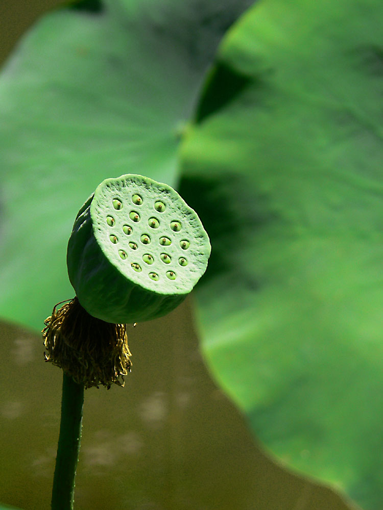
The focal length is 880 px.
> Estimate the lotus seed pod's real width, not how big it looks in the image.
About 8.7 cm
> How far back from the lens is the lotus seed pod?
About 56.2 cm
